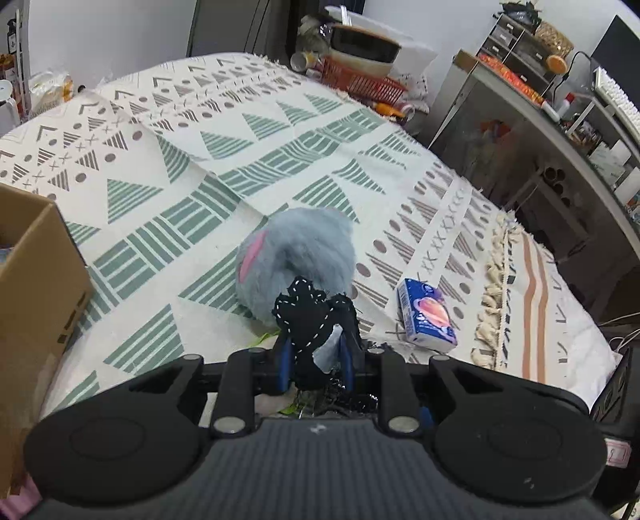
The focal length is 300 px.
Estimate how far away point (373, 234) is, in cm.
32.6
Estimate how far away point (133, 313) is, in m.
0.197
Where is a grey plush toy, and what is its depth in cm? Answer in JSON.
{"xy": [310, 244], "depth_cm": 18.0}
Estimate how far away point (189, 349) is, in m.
0.198
